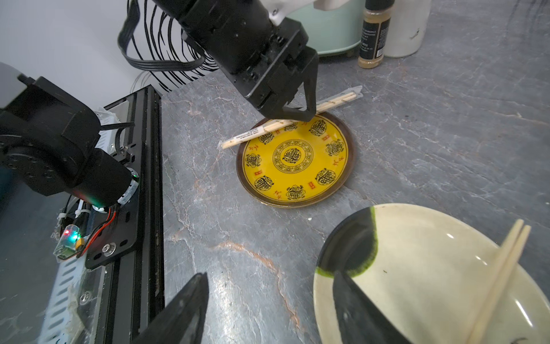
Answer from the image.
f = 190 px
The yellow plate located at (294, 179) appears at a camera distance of 24 centimetres.
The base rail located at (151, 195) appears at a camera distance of 28 centimetres.
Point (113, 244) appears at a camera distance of 24 centimetres.
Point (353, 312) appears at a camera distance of 7 centimetres.
